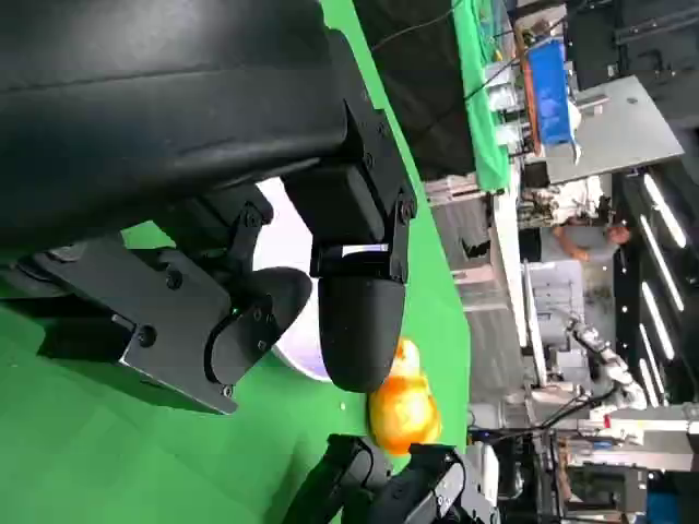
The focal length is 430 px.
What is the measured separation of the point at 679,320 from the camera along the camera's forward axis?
4.888 meters

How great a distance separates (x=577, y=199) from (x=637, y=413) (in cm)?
331.8

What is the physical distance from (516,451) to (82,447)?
3231 mm

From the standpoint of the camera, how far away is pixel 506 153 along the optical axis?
1.147 m

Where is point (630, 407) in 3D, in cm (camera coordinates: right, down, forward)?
(155.9, 82.0, 240.9)

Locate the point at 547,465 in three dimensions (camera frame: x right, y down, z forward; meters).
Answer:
(1.315, 1.386, 2.912)

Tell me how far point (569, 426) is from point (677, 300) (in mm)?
3378

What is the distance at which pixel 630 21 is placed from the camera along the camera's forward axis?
2.096 m

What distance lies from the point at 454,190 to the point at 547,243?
4090 millimetres

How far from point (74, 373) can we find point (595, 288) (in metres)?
6.121

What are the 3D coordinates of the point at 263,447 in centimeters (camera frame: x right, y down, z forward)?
(-5.1, 10.4, 24.1)

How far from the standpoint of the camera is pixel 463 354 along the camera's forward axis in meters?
0.745

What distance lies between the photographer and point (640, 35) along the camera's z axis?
207.7 cm

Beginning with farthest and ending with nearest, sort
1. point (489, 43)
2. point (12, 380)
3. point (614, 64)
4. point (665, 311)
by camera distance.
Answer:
point (665, 311) → point (614, 64) → point (489, 43) → point (12, 380)

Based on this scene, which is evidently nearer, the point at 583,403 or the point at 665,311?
the point at 583,403

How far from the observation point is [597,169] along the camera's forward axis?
1.368m

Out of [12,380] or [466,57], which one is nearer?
[12,380]

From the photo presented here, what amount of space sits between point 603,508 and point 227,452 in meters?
3.484

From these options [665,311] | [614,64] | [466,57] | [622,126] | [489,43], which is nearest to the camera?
[466,57]

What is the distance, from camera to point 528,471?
2923mm

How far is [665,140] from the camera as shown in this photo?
1336 mm

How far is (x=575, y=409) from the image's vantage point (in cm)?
255.6

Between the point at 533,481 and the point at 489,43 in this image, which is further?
the point at 533,481
